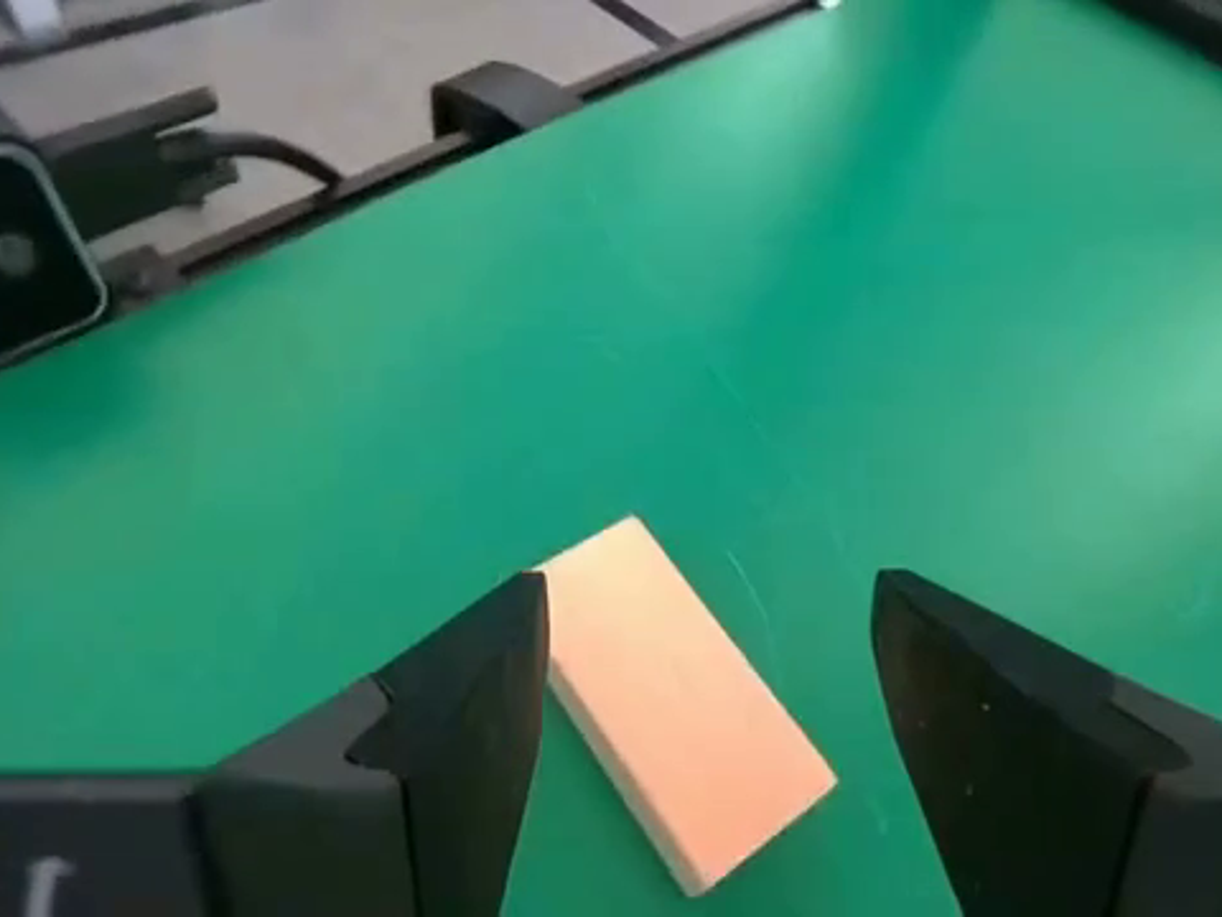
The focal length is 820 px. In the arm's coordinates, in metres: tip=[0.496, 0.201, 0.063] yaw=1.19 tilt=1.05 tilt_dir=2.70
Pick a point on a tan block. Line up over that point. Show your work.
Tan block: at (681, 701)
Going straight down, the gripper lands at: (663, 726)
Gap right in the image ≈ 0.004 m
Gap up in the image ≈ 0.005 m
Image right, in the arm's axes = (cos(yaw), sin(yaw)) = (cos(1.19), sin(1.19)) = (0.372, 0.928)
Image up, in the arm's axes = (-sin(yaw), cos(yaw)) = (-0.928, 0.372)
Move = gap right × image right + gap up × image up = 0.004 × (0.372, 0.928) + 0.005 × (-0.928, 0.372) = (-0.003, 0.006) m
New position = tip + move = (0.496, 0.201) + (-0.003, 0.006) = (0.493, 0.207) m
Distance to move = √((-0.003)² + 0.006²) = 0.007 m
Lined up before moving (within 0.02 m)? 0.007 < 0.02, so yes
